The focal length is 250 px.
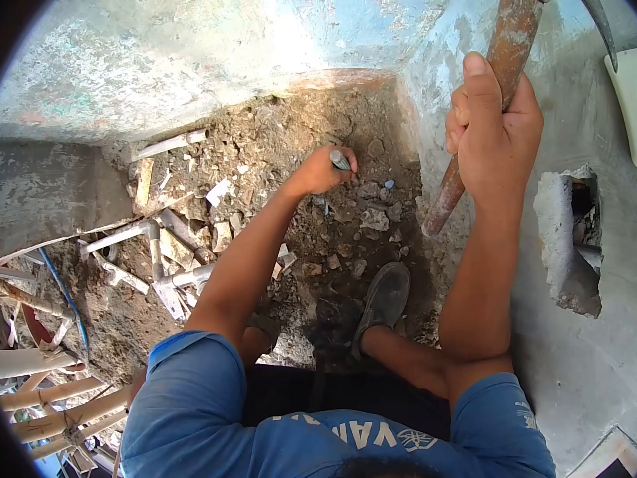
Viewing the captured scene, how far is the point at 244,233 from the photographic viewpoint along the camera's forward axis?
34.9 cm

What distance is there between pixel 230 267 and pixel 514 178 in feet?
1.065

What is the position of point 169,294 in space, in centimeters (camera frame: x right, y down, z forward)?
(-46.8, 16.9, 64.8)

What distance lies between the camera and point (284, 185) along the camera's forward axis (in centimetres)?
37.0

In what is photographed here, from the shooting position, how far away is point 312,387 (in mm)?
404

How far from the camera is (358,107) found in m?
0.490

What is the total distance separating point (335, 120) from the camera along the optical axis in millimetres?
497

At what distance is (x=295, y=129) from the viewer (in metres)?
0.506

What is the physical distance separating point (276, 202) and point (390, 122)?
334 mm

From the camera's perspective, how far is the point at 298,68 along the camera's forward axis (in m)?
0.362

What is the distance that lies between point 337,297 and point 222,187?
0.388 metres

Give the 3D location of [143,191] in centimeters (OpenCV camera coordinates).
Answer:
(-50.7, -13.8, 56.3)

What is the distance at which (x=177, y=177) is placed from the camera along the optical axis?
1.857 ft

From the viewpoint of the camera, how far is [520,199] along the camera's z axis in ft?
0.441

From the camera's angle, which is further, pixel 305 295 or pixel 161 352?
pixel 305 295

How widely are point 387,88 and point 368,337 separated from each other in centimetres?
56.2

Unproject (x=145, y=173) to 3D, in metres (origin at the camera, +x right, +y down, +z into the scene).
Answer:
(-0.495, -0.186, 0.549)

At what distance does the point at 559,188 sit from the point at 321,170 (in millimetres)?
333

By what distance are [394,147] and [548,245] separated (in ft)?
1.324
